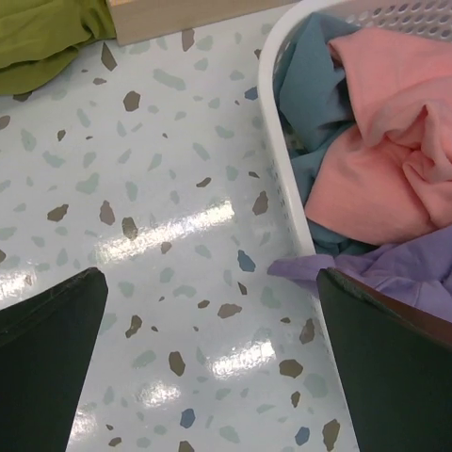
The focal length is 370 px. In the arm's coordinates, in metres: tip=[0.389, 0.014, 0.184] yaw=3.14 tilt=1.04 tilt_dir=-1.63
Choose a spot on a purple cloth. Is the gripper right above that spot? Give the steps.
Purple cloth: pixel (449, 272)
Spot straight below the gripper: (192, 284)
Gap right in the image ≈ 0.159 m
Gap up in the image ≈ 0.005 m
Image right, in the arm's axes = (cos(yaw), sin(yaw)) = (cos(3.14), sin(3.14)) = (-1.000, 0.002)
Image up, in the arm's axes = (-sin(yaw), cos(yaw)) = (-0.002, -1.000)
Move = gap right * image right + gap up * image up = 0.159 * (-1.000, 0.002) + 0.005 * (-0.002, -1.000) = (-0.159, -0.005) m
New position = tip + move = (0.389, 0.014) + (-0.159, -0.005) = (0.230, 0.009) m
Distance to move = sqrt((-0.159)^2 + (-0.005)^2) = 0.159 m
Lined up (within 0.02 m)? 0.159 >= 0.02, so no
